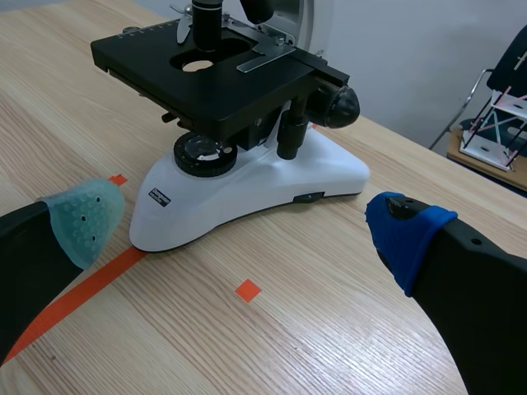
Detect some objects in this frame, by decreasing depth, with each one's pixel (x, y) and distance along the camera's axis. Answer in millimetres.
- orange square sticker: [248, 290]; 326 mm
- orange tape strip: [61, 308]; 287 mm
- white and black microscope: [249, 99]; 220 mm

